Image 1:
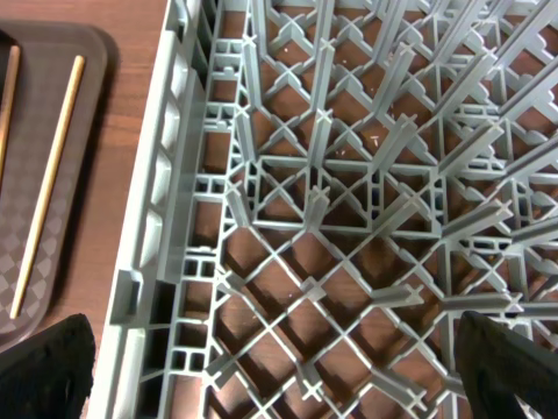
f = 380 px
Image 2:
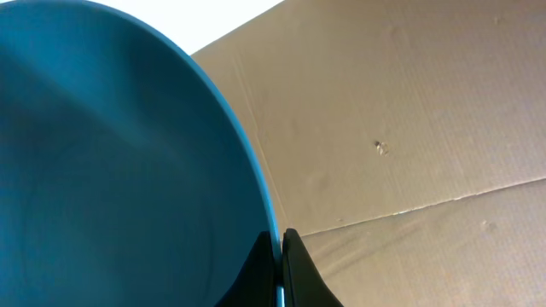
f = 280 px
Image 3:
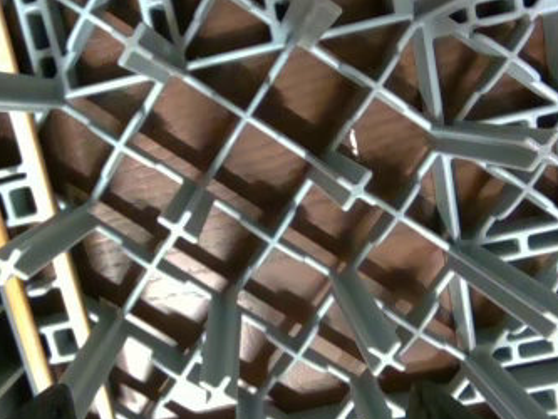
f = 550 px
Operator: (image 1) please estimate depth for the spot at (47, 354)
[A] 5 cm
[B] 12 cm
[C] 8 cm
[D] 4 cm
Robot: C
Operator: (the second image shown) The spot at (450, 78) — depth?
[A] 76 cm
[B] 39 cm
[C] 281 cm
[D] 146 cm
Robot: B
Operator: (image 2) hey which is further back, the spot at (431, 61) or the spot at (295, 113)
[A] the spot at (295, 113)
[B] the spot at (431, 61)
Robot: A
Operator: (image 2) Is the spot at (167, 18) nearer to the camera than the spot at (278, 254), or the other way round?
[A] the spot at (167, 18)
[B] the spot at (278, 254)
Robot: B
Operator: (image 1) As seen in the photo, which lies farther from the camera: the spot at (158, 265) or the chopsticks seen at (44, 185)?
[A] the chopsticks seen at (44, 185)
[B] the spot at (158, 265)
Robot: A
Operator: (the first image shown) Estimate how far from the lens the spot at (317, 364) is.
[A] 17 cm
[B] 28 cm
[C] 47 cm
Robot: B
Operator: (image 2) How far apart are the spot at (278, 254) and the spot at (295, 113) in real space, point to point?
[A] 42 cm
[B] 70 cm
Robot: A
